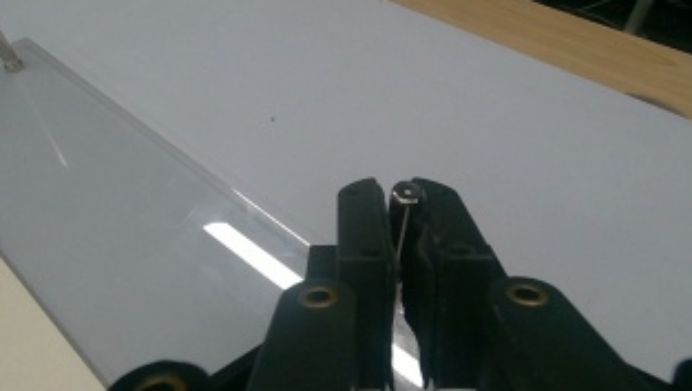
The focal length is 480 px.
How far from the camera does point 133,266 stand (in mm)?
153

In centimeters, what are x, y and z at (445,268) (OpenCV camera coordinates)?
(1.6, 1.2, 7.6)

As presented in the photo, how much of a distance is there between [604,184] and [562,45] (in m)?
0.136

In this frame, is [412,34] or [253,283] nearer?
[253,283]

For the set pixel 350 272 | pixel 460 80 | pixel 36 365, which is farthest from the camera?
pixel 460 80

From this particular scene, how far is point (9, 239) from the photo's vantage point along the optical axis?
0.524ft

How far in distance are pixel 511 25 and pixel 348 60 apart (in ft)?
0.417

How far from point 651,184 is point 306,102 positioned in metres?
0.143

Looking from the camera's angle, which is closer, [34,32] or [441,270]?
[441,270]

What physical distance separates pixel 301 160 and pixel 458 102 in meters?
0.078

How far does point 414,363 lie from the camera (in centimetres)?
11.9

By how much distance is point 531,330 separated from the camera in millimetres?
62

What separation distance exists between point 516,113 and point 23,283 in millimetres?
195

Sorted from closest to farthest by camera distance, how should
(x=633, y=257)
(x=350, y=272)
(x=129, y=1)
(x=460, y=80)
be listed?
(x=350, y=272) < (x=633, y=257) < (x=460, y=80) < (x=129, y=1)

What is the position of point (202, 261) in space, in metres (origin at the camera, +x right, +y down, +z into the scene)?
(-0.046, 0.021, 0.155)

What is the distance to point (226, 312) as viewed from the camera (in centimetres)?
14.3

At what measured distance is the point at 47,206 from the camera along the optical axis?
6.66 inches

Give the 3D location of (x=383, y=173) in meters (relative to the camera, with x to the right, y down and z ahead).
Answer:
(0.014, -0.008, 0.183)

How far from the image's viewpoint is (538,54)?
275mm

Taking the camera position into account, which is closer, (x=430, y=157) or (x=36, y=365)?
(x=36, y=365)

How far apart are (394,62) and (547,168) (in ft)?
0.298

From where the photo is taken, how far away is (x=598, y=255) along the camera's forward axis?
0.524ft

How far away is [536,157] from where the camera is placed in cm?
19.0
